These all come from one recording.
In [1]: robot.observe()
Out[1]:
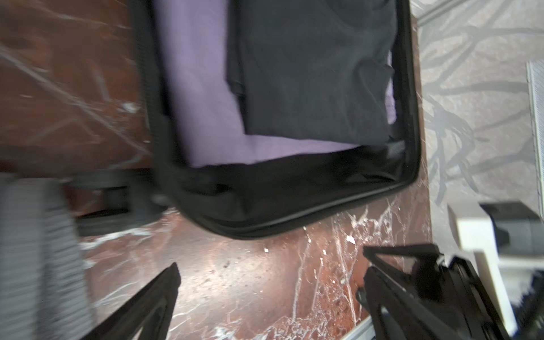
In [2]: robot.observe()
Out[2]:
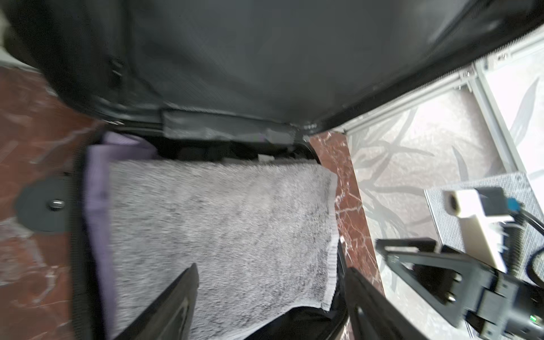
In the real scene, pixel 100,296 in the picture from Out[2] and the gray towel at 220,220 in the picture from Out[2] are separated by 12 centimetres, point to point.
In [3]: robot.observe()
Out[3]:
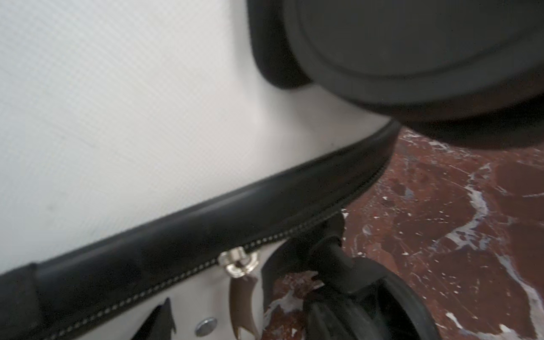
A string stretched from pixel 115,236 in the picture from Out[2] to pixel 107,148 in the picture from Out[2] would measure 8 centimetres.
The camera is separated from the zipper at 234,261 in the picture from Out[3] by 9 centimetres.
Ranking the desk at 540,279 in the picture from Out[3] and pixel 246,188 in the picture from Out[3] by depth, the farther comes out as the desk at 540,279 in the picture from Out[3].
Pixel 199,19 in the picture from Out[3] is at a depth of 6 centimetres.
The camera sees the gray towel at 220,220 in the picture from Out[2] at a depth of 23 centimetres.
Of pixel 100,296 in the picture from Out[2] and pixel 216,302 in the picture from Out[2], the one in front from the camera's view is pixel 100,296 in the picture from Out[2].
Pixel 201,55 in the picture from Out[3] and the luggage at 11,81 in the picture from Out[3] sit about 4 centimetres from each other.
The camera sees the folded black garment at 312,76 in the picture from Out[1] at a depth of 21 centimetres.
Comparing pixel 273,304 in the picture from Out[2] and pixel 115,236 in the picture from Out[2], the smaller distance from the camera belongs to pixel 115,236 in the picture from Out[2].
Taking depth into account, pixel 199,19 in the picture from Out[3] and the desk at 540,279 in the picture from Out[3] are 29 centimetres apart.
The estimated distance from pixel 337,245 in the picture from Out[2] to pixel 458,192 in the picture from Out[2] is 19 centimetres.
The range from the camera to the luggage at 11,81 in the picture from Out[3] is 5 centimetres.
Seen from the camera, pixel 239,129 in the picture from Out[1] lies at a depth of 17 centimetres.
